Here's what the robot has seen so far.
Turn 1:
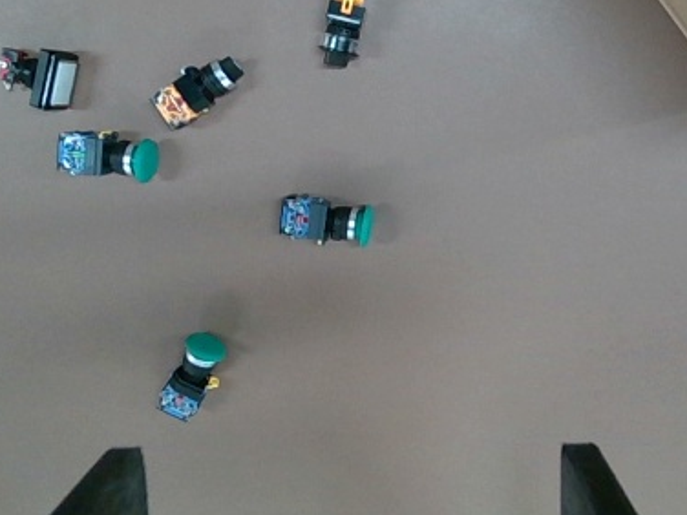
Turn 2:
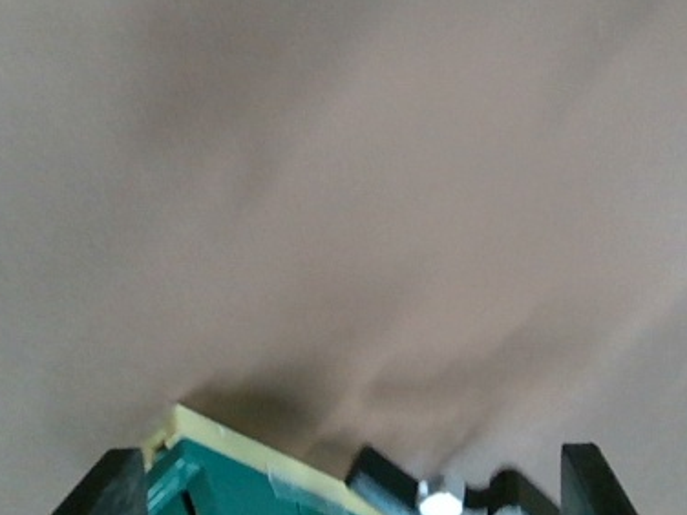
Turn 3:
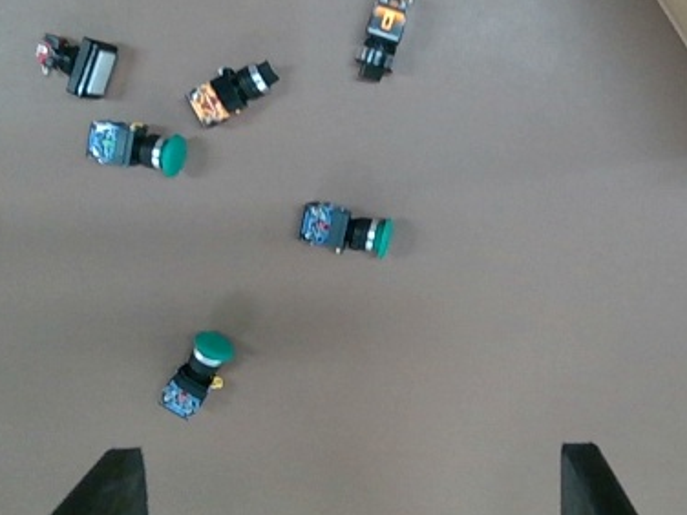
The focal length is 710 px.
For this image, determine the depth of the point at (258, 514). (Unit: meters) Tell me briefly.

0.728 m.

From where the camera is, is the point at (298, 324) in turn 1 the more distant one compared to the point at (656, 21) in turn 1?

Yes.

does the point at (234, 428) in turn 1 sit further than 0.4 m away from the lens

Yes.

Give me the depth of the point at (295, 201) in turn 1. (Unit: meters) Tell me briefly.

Its depth is about 0.619 m.

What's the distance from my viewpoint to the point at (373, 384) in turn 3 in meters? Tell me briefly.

0.687 m or so.

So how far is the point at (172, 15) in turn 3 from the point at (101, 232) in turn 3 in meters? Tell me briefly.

Close to 0.211 m.

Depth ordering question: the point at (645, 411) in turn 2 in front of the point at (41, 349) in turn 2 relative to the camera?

No.

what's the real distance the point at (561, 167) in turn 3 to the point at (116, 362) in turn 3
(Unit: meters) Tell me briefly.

About 0.459 m, straight-line.

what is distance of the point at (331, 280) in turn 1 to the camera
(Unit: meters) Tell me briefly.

The camera is 0.661 m from the point at (331, 280) in turn 1.

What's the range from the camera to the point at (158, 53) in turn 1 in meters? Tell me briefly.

The camera is 0.620 m from the point at (158, 53) in turn 1.

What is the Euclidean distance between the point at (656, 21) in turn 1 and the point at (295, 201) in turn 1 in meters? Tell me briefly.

Just about 0.348 m.

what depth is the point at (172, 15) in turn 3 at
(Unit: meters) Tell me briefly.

Approximately 0.626 m.

